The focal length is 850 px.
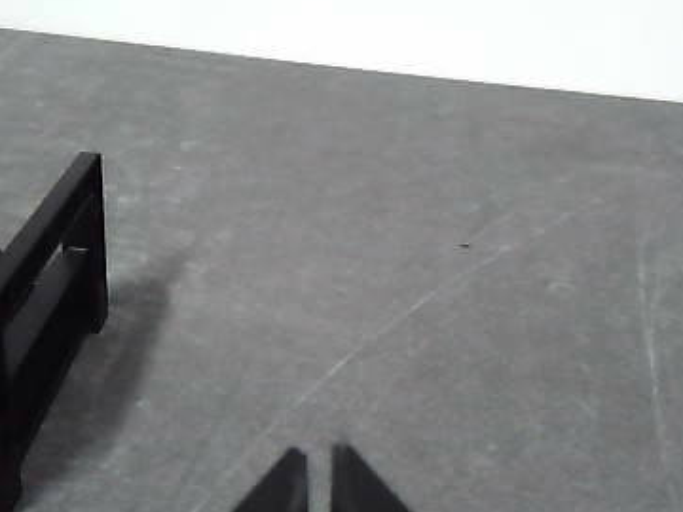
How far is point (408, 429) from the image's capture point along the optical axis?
32.9 centimetres

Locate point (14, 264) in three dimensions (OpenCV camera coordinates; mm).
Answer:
(-99, 3, 256)

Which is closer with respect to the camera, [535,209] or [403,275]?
[403,275]

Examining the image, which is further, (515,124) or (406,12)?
(406,12)

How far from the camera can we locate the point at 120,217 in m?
0.45

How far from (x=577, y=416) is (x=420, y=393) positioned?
0.209 feet

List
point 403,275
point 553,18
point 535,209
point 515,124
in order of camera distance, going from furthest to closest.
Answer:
point 553,18 > point 515,124 > point 535,209 > point 403,275

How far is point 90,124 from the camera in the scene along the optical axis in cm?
55.5

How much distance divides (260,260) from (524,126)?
293 mm

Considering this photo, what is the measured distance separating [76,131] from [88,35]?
8.28 inches

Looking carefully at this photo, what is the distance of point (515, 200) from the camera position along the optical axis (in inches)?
20.56

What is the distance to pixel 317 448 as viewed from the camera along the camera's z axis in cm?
31.5

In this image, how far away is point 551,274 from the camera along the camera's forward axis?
0.45m

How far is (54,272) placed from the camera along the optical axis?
31.8 centimetres

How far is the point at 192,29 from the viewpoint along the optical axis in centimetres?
71.1

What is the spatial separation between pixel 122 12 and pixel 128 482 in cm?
51.4

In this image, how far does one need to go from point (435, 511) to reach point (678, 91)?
544 mm

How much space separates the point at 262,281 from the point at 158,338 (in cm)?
6.6

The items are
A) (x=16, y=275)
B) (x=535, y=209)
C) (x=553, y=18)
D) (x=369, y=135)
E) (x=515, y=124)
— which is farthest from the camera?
(x=553, y=18)

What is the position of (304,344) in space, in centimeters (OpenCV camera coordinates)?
(-1.6, 3.8, 37.0)

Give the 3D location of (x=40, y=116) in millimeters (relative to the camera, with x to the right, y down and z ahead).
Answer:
(-196, -91, 556)

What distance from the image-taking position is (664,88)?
2.373ft

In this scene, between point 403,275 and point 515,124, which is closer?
point 403,275
